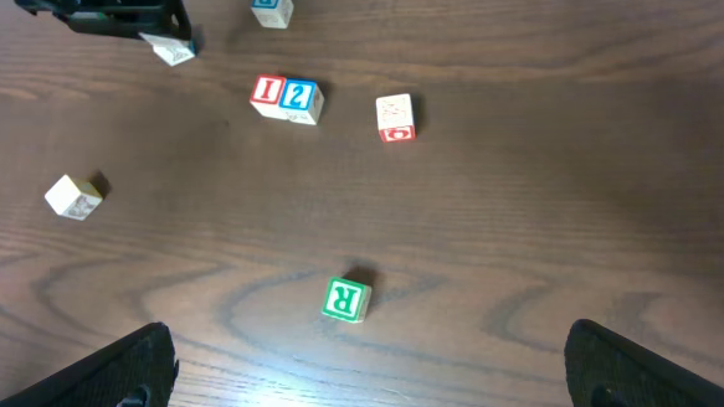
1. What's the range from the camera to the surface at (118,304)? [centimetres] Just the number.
38.6
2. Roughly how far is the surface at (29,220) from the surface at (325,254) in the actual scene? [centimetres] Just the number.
33.7
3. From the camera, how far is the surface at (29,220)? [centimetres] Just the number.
43.2
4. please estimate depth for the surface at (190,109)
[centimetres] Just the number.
42.7
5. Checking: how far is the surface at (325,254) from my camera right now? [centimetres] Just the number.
35.7
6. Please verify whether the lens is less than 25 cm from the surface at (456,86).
no
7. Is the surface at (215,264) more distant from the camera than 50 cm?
no
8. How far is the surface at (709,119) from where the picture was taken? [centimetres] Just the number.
32.2
